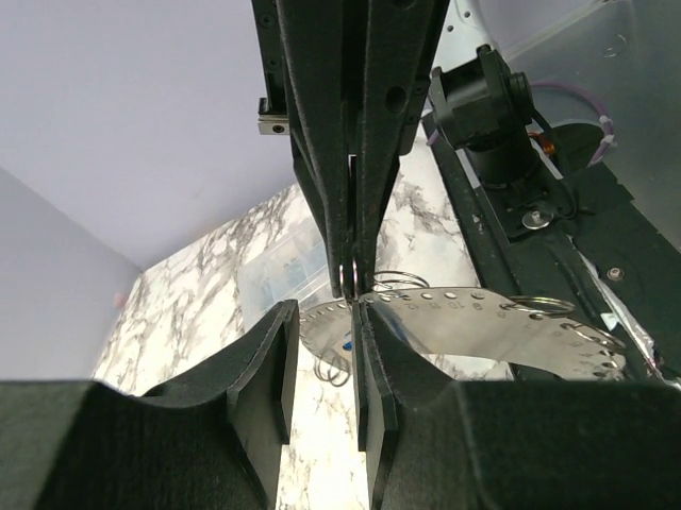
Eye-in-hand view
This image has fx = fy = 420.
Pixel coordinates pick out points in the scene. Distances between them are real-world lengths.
point (x=501, y=38) / point (x=531, y=180) distance: 33.7 cm
distance camera to point (x=531, y=180): 45.3 cm
camera-to-point (x=419, y=362) distance: 9.0 cm
Euclidean point (x=585, y=135)–point (x=412, y=37): 41.8 cm
point (x=412, y=37)/point (x=501, y=38) farther from lens: point (x=501, y=38)
camera-to-point (x=415, y=188) distance: 57.6 cm
range to point (x=585, y=135): 46.4 cm
distance point (x=419, y=362) to point (x=415, y=188): 50.7 cm
